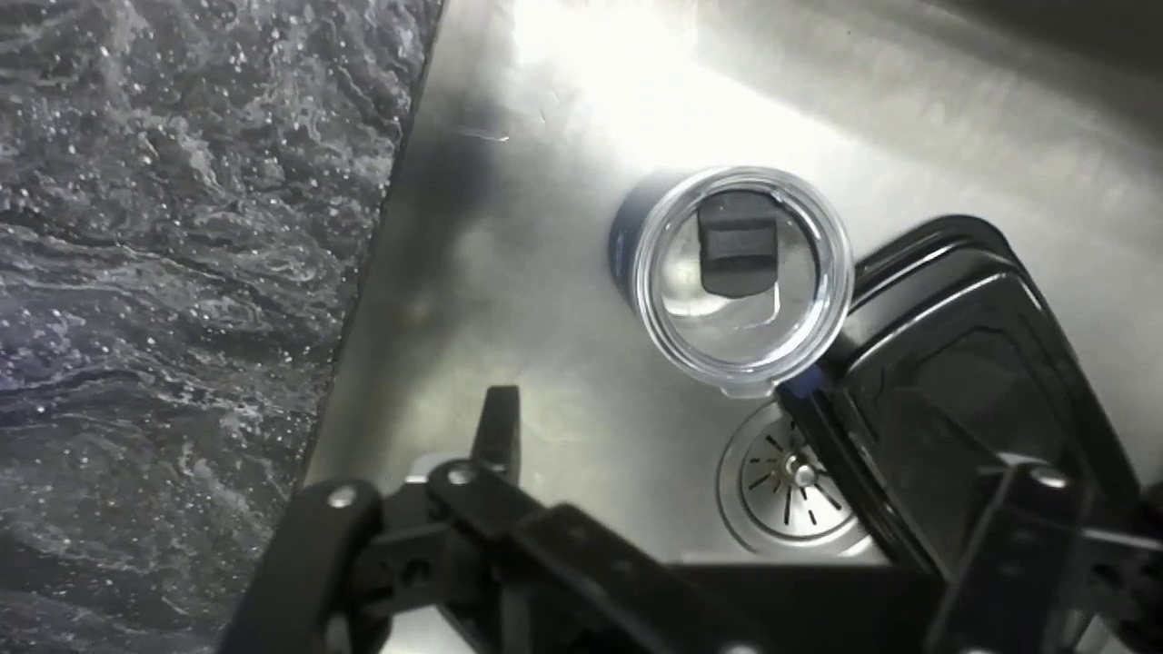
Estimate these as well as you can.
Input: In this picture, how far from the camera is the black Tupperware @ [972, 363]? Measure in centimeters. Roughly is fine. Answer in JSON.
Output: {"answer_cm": 34}
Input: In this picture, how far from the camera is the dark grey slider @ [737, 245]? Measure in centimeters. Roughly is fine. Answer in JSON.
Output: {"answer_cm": 27}
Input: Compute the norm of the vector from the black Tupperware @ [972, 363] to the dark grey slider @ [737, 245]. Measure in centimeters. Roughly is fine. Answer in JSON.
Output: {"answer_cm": 17}
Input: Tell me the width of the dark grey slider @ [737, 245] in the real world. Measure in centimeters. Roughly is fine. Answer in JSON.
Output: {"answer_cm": 3}
